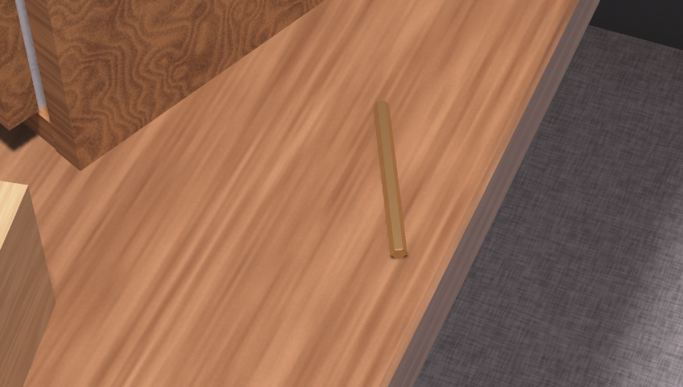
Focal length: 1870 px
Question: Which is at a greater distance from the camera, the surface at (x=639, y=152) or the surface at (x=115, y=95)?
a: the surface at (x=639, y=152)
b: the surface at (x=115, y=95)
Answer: a: the surface at (x=639, y=152)

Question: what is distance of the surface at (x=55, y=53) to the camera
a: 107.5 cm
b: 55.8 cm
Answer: b: 55.8 cm

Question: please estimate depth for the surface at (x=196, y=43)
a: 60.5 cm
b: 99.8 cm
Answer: a: 60.5 cm

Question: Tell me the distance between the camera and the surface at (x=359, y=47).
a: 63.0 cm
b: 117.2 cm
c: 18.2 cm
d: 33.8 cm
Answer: a: 63.0 cm

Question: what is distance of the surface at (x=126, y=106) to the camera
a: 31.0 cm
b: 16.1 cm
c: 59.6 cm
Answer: c: 59.6 cm

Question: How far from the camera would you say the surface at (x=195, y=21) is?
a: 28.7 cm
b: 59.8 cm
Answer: b: 59.8 cm

